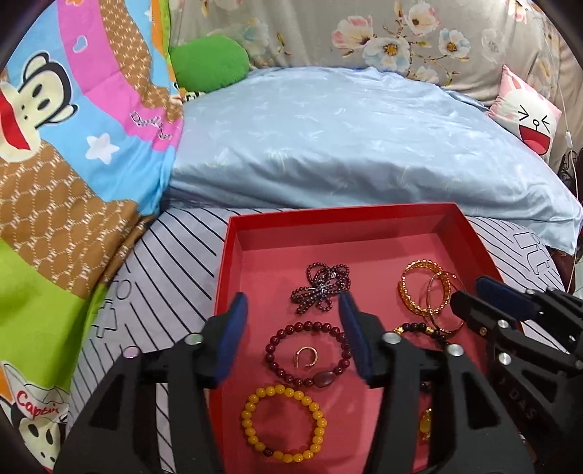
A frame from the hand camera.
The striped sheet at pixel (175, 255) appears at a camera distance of 23 centimetres.
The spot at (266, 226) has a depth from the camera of 21 centimetres.
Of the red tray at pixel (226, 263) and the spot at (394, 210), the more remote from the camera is the spot at (394, 210).
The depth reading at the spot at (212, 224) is 26 centimetres.
